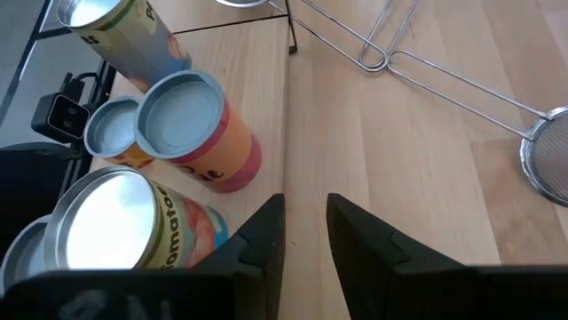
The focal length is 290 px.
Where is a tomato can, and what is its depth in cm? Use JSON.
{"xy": [125, 225], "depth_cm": 14.8}
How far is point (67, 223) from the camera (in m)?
0.154
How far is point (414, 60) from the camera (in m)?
0.304
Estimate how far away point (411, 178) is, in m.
0.260
